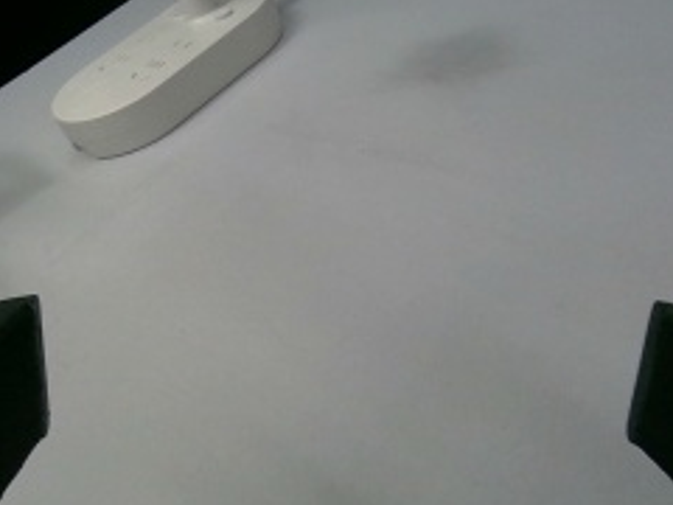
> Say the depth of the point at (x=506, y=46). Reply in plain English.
Somewhere near 333 millimetres.
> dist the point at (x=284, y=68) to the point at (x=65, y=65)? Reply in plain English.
~260 millimetres
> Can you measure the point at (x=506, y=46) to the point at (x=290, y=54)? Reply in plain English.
About 144 millimetres apart.
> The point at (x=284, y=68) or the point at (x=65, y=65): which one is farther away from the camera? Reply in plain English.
The point at (x=65, y=65) is further.
